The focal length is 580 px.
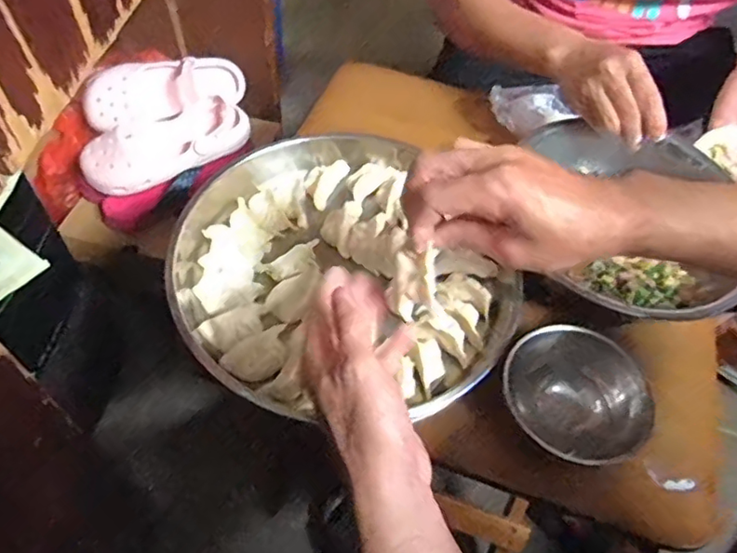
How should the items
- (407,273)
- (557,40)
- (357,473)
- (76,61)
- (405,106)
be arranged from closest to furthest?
(357,473) → (407,273) → (76,61) → (557,40) → (405,106)

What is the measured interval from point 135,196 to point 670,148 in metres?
0.69

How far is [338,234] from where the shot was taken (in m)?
0.59

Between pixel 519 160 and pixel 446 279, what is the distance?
0.718 feet

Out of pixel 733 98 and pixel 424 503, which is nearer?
pixel 424 503

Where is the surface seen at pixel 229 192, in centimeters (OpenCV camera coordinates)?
(-14.7, -8.9, 60.4)

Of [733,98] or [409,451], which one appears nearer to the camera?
[409,451]

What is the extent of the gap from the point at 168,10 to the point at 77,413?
0.66 metres

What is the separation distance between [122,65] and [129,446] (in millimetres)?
603

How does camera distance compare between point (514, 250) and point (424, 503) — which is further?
point (514, 250)

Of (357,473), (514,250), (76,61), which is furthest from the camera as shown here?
(76,61)

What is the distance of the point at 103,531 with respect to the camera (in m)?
0.53

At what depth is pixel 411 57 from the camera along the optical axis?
1.87 m

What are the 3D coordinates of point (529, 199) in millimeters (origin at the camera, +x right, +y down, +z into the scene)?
(93, -45, 339)

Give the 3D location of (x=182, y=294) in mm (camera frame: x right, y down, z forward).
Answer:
(-172, 17, 529)

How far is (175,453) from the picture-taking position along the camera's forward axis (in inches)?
35.14

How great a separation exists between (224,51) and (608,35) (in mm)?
622

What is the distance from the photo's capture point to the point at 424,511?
12.70 inches

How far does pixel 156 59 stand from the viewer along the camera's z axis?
39.20 inches

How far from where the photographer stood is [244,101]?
1.04 meters

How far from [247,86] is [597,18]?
0.57 meters

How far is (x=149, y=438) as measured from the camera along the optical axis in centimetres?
87.4

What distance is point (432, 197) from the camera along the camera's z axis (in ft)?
1.15
